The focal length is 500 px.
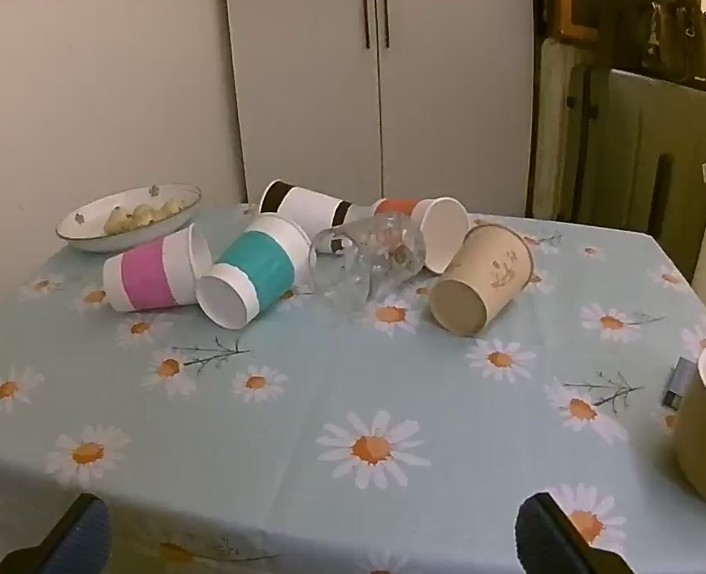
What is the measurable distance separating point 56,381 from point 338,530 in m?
0.266

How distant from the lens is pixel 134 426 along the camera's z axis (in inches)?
11.97

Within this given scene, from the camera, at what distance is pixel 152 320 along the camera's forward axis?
1.403 ft

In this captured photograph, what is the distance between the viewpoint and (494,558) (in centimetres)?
21.6

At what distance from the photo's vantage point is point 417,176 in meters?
1.691

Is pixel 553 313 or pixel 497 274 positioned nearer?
pixel 497 274

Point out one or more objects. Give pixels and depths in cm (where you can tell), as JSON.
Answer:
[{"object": "clear glass", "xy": [365, 263]}, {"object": "beige paper cup", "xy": [482, 291], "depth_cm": 36.9}, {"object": "orange-banded cup", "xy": [426, 222], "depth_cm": 45.7}, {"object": "pink-banded cup", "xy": [151, 280], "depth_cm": 41.1}, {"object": "teal-banded cup", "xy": [251, 279], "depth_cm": 39.1}, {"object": "black-banded cup", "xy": [304, 203], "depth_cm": 51.9}]

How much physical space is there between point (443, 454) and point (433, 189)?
150.4cm

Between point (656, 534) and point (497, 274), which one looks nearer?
point (656, 534)

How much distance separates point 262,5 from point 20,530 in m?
1.669

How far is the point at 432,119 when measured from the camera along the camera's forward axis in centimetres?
158.7

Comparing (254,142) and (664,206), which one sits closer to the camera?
(664,206)

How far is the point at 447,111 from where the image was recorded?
1.568 m

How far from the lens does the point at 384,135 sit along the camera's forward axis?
1.645 metres

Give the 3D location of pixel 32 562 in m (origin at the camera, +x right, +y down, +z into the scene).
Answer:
(-0.059, 0.049, 0.068)

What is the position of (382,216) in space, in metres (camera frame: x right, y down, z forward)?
(0.027, -0.064, 0.453)

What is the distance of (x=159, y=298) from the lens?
16.52 inches

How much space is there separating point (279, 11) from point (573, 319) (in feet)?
4.950
